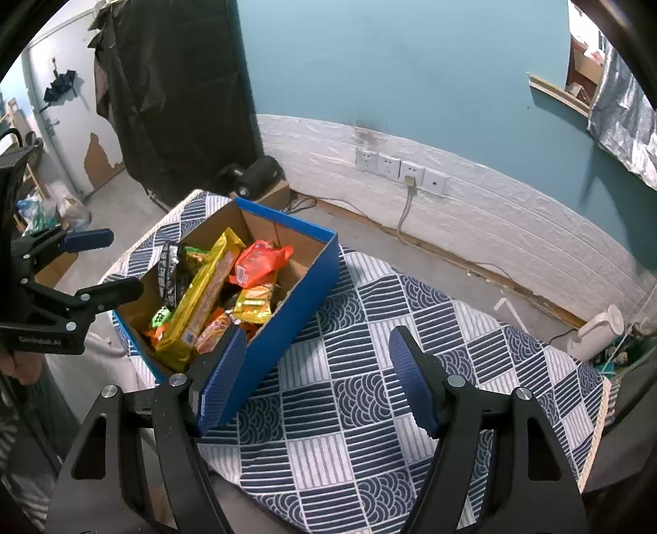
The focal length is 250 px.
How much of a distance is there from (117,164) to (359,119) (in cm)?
265.1

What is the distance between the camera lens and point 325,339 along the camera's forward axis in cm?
36.4

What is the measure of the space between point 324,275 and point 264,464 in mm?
285

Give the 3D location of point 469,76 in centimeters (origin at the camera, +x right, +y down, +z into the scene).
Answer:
(39.7, -49.4, 43.2)

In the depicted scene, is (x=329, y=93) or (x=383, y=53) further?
(x=329, y=93)

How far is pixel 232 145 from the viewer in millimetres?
979

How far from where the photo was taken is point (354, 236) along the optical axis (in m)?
1.034

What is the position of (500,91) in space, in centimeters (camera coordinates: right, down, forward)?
(47.2, -44.9, 40.6)

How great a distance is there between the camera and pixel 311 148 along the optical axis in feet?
3.144

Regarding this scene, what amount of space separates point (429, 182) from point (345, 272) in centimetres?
53.1

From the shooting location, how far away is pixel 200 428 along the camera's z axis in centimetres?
6.2

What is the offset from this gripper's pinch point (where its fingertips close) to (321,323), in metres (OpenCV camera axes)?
(0.004, 0.053, 0.260)

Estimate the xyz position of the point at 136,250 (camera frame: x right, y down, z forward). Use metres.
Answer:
(-0.467, -0.039, 0.529)

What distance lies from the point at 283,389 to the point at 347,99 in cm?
83.6

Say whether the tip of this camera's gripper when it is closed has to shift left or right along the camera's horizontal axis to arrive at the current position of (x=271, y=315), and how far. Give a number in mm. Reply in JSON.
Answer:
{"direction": "left", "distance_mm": 55}

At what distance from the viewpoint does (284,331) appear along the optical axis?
329mm

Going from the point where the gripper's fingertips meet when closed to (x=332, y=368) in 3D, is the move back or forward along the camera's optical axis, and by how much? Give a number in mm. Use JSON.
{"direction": "forward", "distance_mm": 200}

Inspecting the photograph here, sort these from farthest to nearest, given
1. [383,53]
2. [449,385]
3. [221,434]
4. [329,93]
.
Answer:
1. [329,93]
2. [383,53]
3. [221,434]
4. [449,385]

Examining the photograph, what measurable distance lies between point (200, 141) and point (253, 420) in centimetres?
97.5

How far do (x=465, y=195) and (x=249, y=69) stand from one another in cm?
97.4

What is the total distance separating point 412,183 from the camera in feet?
2.616

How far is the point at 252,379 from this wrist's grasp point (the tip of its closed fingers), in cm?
22.4

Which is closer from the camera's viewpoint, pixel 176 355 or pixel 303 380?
pixel 176 355

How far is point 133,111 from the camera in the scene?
0.574 meters

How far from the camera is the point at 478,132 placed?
1.747ft

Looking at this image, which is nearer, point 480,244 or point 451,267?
point 480,244

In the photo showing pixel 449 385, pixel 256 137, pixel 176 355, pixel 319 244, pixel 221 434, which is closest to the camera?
pixel 449 385
